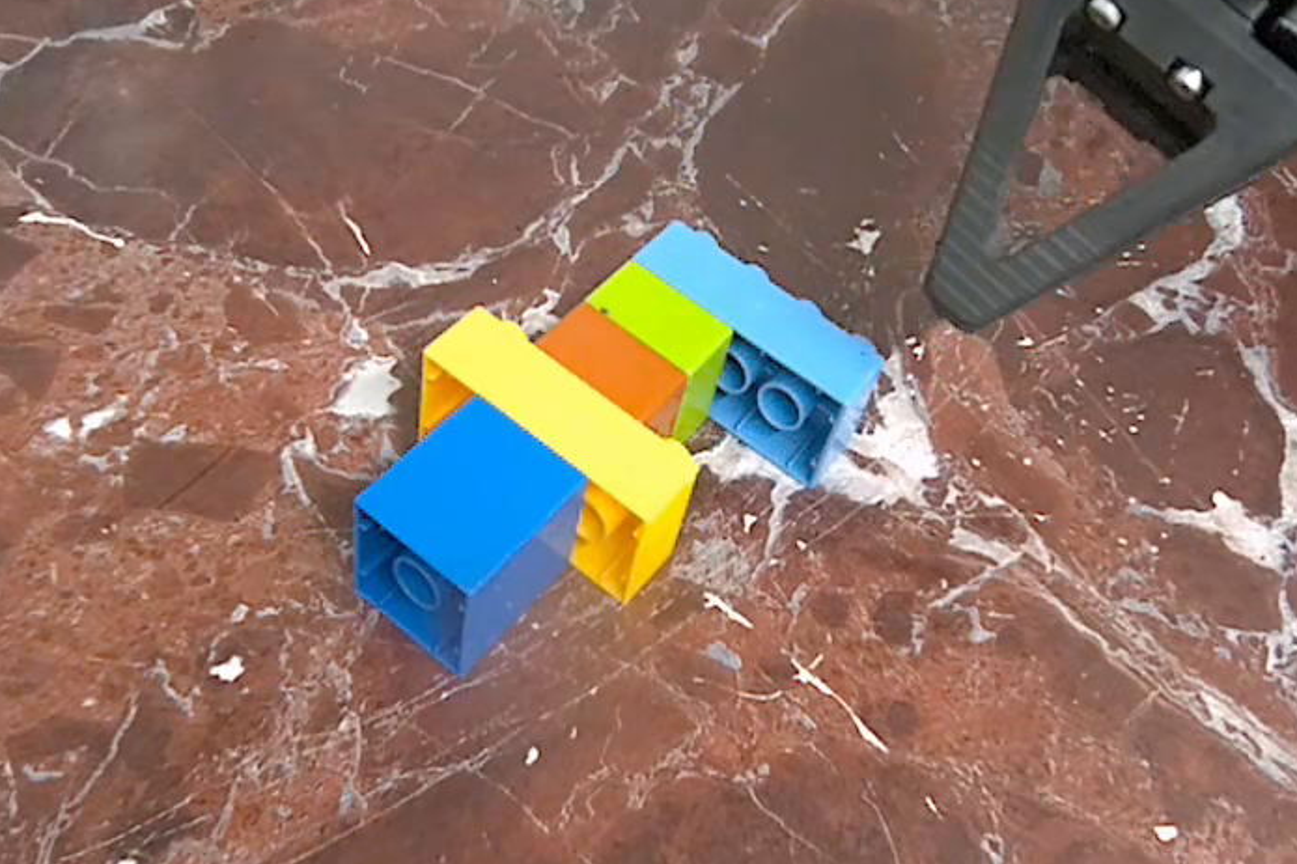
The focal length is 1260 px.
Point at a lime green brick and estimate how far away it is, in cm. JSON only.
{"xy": [641, 305], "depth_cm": 29.7}
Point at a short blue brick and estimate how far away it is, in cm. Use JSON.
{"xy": [478, 506], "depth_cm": 25.8}
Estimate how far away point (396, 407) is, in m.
0.31
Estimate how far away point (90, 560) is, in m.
0.27
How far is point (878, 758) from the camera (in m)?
0.27
